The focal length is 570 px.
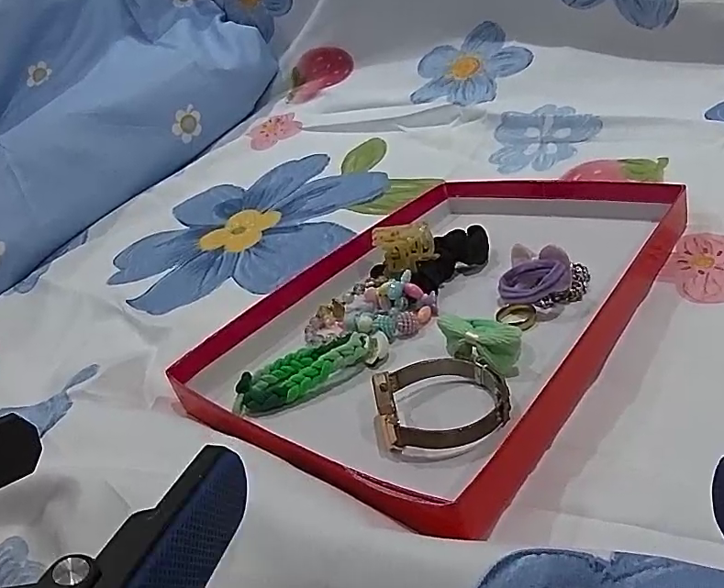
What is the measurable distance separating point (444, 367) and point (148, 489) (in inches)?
5.92

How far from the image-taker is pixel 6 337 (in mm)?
475

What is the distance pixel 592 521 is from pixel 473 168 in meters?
0.41

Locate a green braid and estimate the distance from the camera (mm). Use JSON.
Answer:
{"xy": [304, 370], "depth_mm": 303}

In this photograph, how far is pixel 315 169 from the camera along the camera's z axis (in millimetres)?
609

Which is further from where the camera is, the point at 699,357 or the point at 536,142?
the point at 536,142

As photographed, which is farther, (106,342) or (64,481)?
(106,342)

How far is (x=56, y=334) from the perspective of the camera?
1.470 feet

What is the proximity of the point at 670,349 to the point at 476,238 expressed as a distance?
164 millimetres

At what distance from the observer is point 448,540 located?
0.540 feet

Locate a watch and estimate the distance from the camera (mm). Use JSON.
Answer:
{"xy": [451, 406], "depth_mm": 259}

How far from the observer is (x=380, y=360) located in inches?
12.43

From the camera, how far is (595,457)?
0.664 ft

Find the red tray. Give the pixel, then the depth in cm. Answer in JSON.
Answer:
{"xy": [666, 232], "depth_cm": 30.4}

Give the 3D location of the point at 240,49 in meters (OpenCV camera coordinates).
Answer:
(-0.195, -0.361, 0.786)

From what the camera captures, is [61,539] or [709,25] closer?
[61,539]

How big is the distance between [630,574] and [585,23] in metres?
0.58

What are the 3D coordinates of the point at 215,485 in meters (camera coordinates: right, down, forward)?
(-0.029, 0.036, 0.100)

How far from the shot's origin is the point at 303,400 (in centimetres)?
30.2

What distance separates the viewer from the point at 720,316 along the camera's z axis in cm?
24.9
